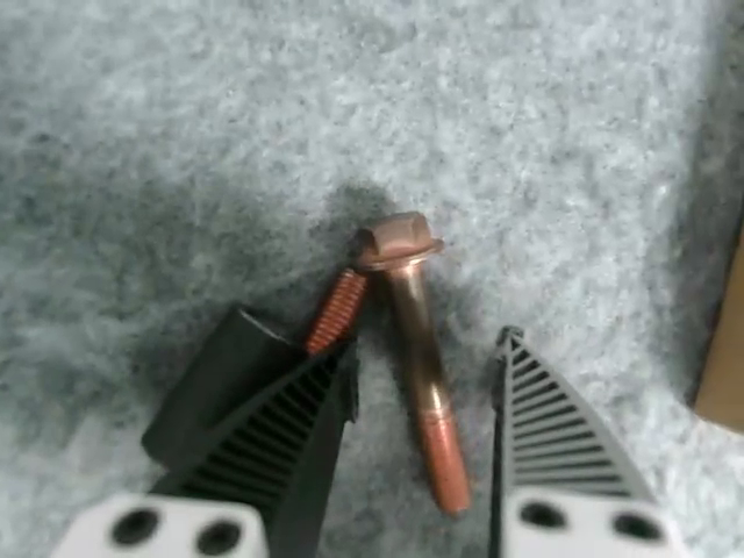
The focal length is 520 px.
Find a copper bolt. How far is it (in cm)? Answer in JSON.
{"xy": [340, 310], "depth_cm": 11.7}
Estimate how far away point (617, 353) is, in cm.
14.4
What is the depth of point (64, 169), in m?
0.104
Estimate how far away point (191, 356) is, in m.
0.113
